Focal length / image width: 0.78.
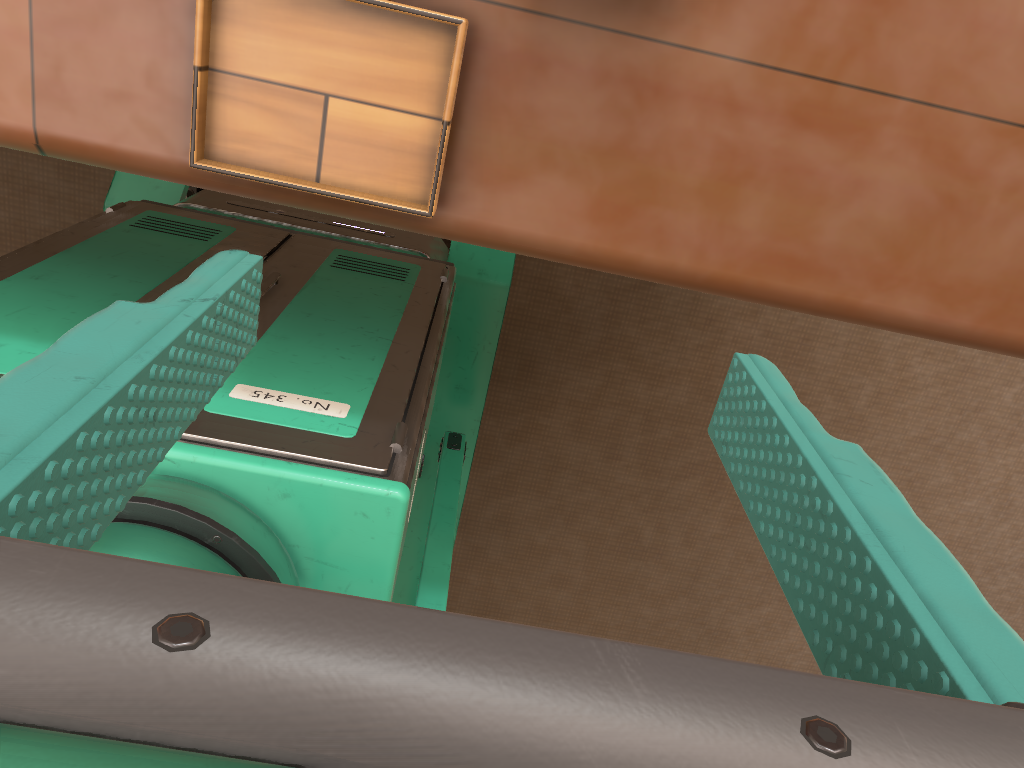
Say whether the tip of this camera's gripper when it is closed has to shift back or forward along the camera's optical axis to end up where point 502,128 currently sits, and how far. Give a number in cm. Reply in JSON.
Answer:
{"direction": "forward", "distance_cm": 22.4}

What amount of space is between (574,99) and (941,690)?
374mm

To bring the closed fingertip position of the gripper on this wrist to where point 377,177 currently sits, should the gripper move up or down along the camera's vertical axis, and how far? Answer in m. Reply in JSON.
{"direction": "up", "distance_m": 0.102}

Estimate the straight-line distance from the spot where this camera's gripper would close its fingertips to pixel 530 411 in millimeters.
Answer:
1121

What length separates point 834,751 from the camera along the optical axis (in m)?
0.072

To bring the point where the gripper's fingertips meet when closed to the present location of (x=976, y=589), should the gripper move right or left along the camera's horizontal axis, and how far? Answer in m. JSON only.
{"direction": "right", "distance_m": 0.076}

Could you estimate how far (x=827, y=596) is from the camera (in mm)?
138

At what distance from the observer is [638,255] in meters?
0.461

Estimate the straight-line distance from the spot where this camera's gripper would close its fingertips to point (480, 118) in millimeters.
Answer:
259

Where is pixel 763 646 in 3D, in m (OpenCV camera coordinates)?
(0.479, 0.500, 1.531)

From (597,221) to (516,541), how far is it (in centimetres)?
105.0

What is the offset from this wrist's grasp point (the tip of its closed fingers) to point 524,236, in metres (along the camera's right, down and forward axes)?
(0.011, -0.074, 0.250)

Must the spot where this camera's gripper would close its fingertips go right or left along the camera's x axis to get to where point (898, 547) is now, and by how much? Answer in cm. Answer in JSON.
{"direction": "right", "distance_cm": 6.7}

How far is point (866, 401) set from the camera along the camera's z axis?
4.321 feet

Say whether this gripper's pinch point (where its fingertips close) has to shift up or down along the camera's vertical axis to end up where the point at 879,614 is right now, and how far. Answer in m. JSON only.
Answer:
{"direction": "down", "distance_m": 0.045}

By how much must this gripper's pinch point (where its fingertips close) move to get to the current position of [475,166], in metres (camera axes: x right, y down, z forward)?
(-0.016, -0.110, 0.232)

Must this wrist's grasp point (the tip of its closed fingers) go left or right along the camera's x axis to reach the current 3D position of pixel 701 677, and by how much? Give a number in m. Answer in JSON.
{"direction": "right", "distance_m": 0.023}

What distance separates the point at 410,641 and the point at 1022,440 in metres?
1.539

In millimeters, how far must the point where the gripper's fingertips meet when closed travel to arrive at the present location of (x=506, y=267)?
902

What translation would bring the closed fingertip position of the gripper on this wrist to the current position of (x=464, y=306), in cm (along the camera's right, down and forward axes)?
(-6.1, -9.7, 89.2)
